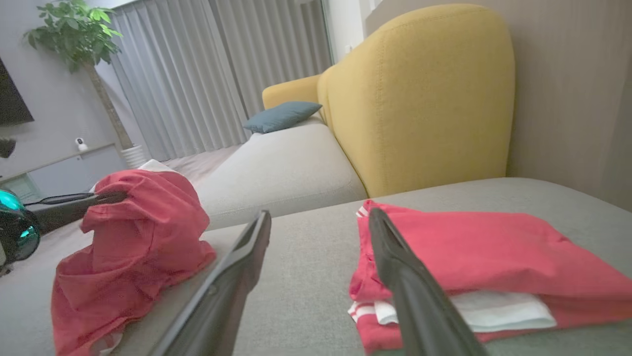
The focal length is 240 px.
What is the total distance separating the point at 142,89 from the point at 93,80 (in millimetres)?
660

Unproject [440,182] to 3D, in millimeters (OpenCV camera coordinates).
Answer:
(276, -33, 540)

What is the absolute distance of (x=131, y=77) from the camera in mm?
3284

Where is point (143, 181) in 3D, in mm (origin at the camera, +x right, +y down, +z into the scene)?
(-197, -19, 272)

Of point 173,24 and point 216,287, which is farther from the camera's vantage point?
point 173,24

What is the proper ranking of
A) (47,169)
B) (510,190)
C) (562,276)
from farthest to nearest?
(47,169) > (510,190) > (562,276)

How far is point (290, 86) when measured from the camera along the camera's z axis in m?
2.675

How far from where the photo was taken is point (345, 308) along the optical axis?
8.87 inches

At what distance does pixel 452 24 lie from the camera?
1.417 feet

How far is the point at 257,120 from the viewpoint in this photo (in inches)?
69.25

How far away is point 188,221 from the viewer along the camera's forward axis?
293mm

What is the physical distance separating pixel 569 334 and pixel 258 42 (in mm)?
3882

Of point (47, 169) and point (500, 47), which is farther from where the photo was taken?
point (47, 169)

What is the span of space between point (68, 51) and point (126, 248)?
356.3 cm

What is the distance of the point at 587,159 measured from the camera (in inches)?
15.23

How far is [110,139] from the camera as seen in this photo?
116.99 inches

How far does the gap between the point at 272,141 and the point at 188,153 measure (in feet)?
10.174

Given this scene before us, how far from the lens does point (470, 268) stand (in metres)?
0.190

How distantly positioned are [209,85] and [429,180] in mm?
3690

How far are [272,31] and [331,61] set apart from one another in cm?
85.7

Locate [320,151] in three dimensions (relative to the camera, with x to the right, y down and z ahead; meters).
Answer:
(0.012, -0.170, 0.886)

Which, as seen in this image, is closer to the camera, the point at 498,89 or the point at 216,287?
the point at 216,287

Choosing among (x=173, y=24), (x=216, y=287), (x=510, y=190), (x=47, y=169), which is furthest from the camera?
(x=173, y=24)
